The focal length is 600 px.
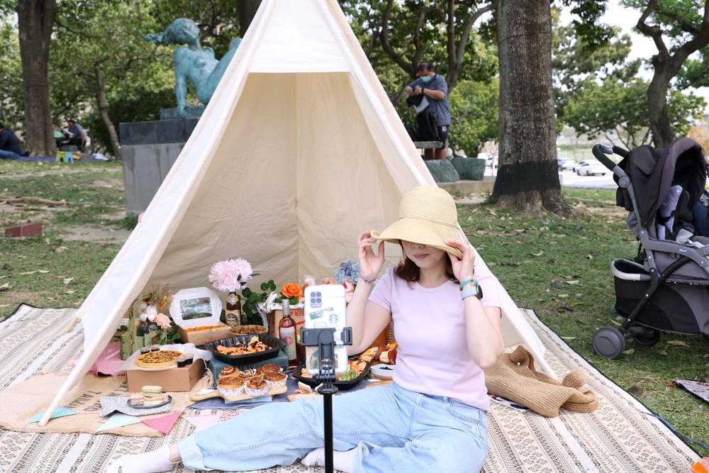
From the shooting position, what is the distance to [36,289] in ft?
19.0

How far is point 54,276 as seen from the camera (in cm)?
628

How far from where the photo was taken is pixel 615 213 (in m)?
9.66

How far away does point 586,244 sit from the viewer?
7422 millimetres

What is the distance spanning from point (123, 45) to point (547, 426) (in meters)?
22.5

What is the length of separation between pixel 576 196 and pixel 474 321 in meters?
11.1

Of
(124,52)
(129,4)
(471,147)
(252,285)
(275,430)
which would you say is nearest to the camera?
(275,430)

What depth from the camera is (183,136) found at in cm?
757

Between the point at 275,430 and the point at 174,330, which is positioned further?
the point at 174,330

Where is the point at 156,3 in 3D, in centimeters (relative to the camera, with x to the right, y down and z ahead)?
(-564, -662, 1719)

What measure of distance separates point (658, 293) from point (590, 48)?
40.0 ft

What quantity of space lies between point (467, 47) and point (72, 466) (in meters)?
17.1

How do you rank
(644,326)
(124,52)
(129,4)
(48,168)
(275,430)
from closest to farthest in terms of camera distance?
(275,430) → (644,326) → (48,168) → (129,4) → (124,52)

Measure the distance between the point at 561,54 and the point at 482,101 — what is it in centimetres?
1419

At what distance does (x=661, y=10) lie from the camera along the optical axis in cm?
1518

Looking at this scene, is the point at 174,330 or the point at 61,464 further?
the point at 174,330

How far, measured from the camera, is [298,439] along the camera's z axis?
100 inches

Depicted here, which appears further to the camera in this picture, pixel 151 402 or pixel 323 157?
pixel 323 157

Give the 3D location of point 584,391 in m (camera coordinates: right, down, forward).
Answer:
(1.26, 0.85, 3.32)

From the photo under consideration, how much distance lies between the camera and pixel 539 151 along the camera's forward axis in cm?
855

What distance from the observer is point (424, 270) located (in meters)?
2.48

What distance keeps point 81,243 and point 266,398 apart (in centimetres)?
534

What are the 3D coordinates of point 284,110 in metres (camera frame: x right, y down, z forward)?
(-0.52, -0.94, 4.53)
